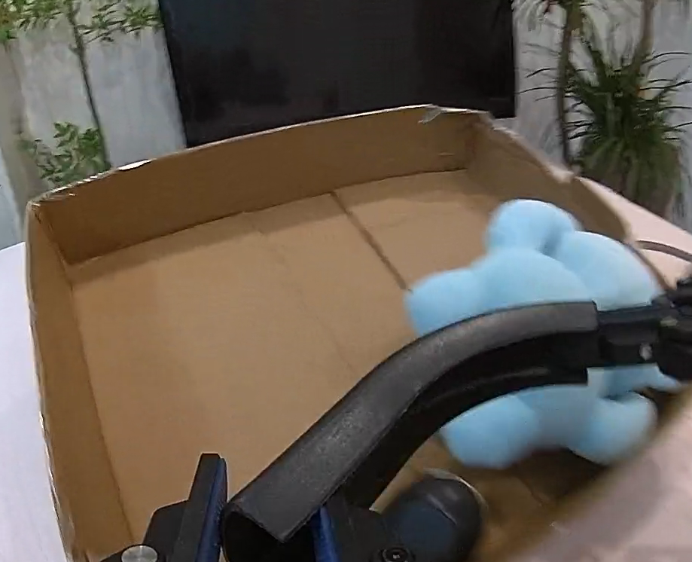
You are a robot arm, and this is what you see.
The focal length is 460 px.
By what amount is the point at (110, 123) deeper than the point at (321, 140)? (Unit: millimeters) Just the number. 722
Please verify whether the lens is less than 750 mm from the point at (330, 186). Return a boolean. true
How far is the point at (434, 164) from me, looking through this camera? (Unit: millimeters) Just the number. 448
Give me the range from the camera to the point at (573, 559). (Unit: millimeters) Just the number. 224
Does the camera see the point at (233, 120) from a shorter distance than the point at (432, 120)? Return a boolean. false
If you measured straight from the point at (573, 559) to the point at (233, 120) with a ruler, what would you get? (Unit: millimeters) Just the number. 1113
